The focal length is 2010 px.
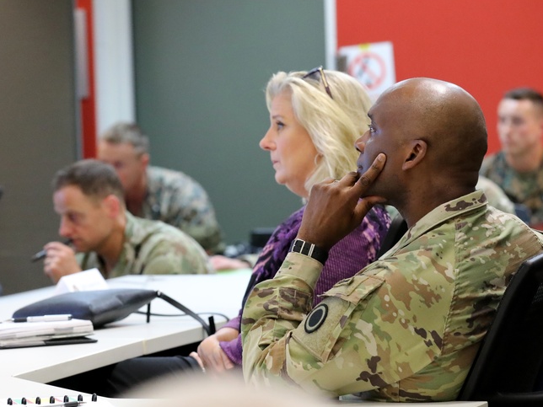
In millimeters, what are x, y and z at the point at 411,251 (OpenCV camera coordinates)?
(240, 82, 3441)

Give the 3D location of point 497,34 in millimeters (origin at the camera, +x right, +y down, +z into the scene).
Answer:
(1244, -935, 11136)

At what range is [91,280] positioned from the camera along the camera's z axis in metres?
6.02

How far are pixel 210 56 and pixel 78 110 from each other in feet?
3.39

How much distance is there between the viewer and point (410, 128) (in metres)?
3.59

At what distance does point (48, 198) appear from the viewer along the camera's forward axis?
11.5 m

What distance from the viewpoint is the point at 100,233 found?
7362mm

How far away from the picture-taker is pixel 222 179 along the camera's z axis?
1223 centimetres

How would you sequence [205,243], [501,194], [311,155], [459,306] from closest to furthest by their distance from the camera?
[459,306], [311,155], [501,194], [205,243]

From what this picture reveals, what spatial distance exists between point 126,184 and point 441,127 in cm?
652

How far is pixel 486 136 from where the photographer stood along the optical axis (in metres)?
3.68

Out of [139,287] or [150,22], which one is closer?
[139,287]

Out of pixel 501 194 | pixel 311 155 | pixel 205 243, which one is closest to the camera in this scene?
pixel 311 155

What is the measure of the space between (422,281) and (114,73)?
29.7 ft

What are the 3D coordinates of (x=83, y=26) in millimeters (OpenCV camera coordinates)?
(-1144, -1075, 12193)

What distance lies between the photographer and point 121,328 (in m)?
5.37

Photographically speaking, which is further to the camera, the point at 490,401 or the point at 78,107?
the point at 78,107

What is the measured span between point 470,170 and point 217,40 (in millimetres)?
8563

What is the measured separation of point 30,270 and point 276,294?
7991mm

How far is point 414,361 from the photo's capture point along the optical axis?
3.33 meters

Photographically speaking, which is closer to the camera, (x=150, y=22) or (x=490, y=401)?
(x=490, y=401)

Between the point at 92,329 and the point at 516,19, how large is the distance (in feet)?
21.1

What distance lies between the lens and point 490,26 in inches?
439
